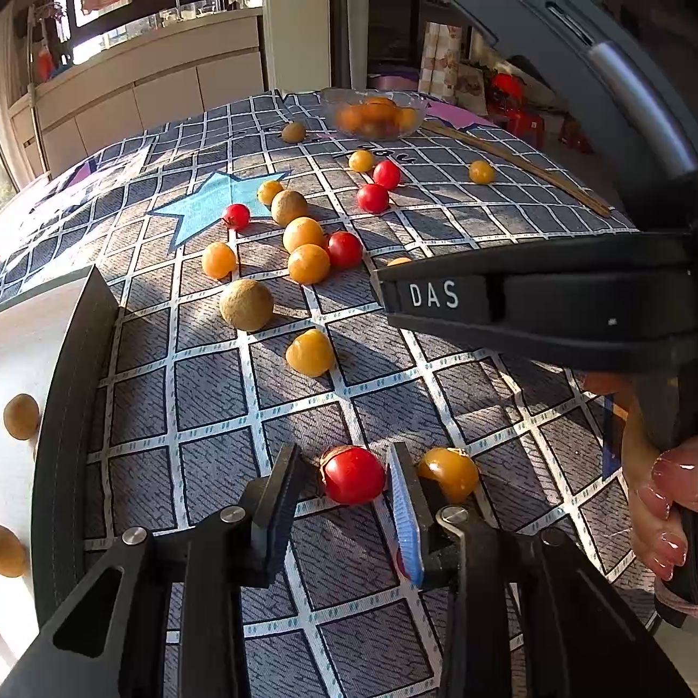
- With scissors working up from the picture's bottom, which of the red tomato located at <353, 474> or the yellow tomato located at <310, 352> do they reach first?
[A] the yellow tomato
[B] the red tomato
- B
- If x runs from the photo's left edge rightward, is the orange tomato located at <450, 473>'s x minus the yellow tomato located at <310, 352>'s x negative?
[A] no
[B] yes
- A
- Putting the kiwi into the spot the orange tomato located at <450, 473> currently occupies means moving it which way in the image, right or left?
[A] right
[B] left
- A
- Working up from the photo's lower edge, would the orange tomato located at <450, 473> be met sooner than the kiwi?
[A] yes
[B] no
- A
